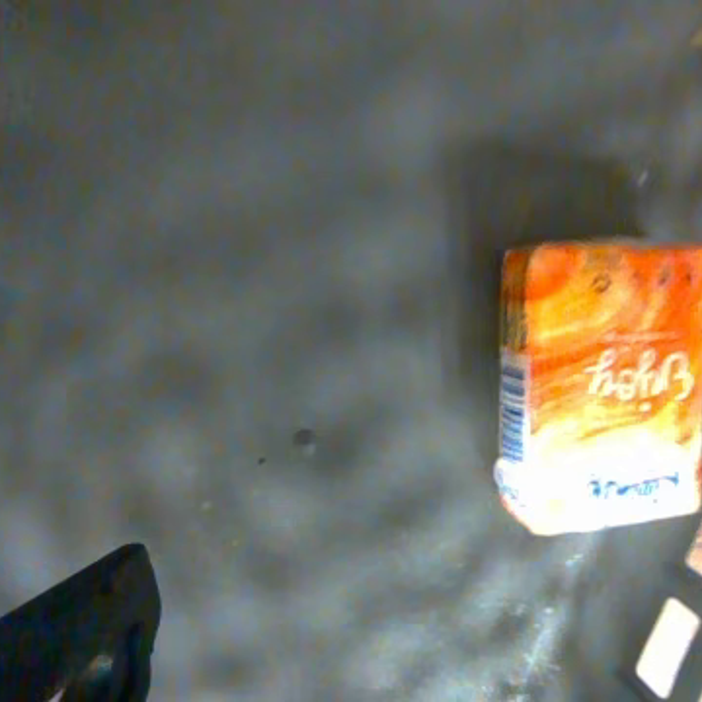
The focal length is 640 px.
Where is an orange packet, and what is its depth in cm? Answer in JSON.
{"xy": [607, 303], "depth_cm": 16.1}
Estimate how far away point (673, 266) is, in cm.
16.4
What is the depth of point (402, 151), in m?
0.164
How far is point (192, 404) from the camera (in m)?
0.164
